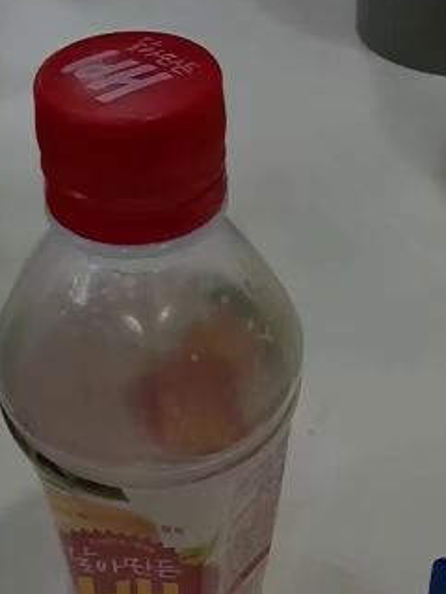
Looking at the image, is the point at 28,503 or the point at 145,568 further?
the point at 28,503

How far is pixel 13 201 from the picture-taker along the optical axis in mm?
440

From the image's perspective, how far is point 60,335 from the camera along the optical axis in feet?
0.438

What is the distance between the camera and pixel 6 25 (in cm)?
61.5

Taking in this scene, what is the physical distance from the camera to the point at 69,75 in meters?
0.115

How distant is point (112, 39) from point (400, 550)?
0.763 feet

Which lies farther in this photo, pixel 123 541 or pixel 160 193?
pixel 123 541

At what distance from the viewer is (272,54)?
58.1 centimetres

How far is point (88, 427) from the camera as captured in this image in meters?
0.135

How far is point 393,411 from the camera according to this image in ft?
1.098

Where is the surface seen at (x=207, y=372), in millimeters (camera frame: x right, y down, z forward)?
(-3, 14, 136)

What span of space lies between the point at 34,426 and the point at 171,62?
0.071 meters

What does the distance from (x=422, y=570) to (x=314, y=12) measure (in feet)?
1.612

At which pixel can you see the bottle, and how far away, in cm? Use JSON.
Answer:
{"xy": [153, 396], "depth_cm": 13.4}

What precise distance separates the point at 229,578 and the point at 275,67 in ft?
1.486

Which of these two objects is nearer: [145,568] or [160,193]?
[160,193]

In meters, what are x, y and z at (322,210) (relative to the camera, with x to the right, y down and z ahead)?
(0.057, -0.049, 0.442)

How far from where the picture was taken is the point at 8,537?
277mm
